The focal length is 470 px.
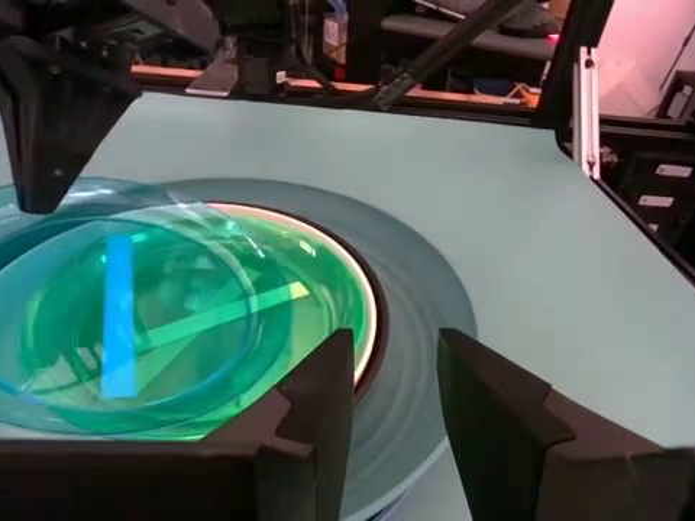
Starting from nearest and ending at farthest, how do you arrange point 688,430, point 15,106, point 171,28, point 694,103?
1. point 171,28
2. point 15,106
3. point 688,430
4. point 694,103

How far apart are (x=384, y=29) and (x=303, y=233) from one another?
74.0cm

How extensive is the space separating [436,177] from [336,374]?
39.9 centimetres

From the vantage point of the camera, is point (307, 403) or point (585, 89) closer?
point (307, 403)

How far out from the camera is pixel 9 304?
0.679 ft

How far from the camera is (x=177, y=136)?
0.472m

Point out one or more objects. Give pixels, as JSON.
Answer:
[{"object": "green plate", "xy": [209, 348]}, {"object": "cyan plate", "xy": [73, 295]}]

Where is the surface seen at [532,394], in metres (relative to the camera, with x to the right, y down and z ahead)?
(0.028, 0.021, 0.072)

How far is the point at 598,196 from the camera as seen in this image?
18.05 inches

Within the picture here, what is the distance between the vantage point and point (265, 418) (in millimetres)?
64

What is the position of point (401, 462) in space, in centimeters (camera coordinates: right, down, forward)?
(2.0, 7.6, 17.6)

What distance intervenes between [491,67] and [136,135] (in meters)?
0.575

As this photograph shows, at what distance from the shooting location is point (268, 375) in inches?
7.97

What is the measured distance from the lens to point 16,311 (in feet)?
0.674

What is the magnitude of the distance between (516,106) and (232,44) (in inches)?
14.06

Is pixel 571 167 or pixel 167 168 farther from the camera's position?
pixel 571 167

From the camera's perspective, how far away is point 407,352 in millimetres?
231

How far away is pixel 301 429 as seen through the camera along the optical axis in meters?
0.061
